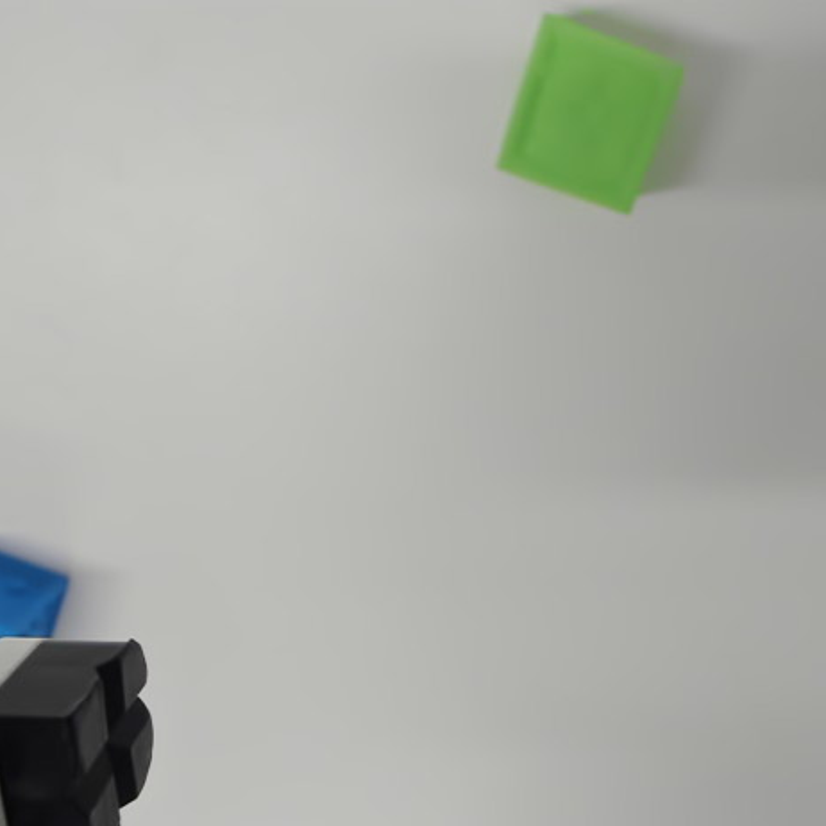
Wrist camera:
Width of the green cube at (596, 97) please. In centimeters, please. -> 5.2 centimeters.
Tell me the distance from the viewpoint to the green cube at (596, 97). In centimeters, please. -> 32.9 centimeters.
